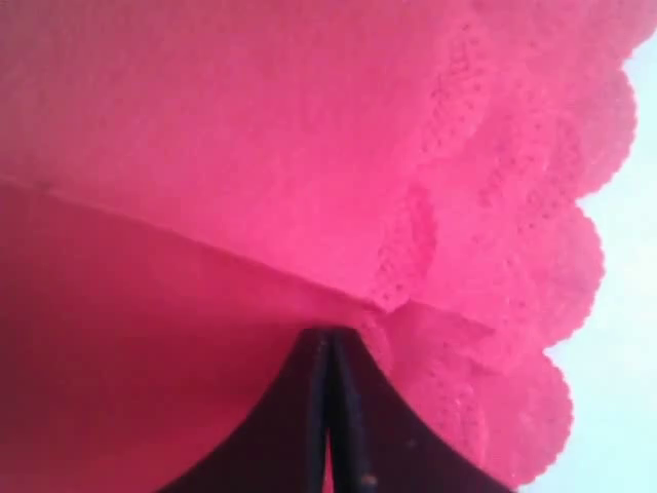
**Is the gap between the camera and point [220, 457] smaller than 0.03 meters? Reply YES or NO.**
NO

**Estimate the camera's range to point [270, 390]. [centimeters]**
8.8 centimeters

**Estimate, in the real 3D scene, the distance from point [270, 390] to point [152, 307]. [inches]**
1.5 inches

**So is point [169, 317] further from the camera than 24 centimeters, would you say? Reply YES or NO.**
NO

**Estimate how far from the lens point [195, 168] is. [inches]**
4.3 inches

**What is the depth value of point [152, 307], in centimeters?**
11.3 centimeters

